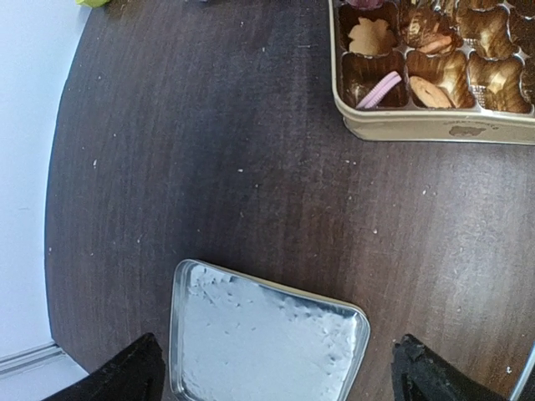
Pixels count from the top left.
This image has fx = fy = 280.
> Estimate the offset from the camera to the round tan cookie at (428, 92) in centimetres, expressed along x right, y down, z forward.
(10.2, -7.8, 15.7)
